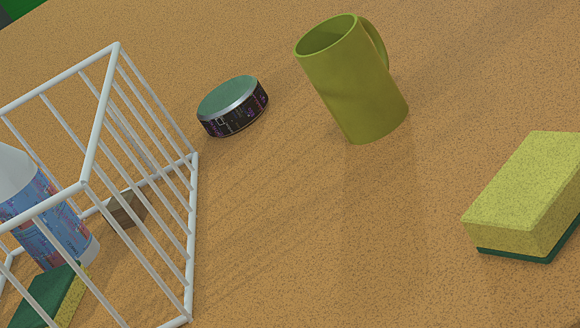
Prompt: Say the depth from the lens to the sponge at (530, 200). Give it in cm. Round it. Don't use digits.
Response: seventy-three centimetres

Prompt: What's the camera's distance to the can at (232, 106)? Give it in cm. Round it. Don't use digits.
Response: one hundred eighteen centimetres

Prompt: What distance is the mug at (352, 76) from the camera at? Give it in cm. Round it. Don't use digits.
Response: ninety-seven centimetres

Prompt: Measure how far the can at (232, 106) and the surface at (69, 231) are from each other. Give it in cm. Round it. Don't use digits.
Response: twenty-three centimetres

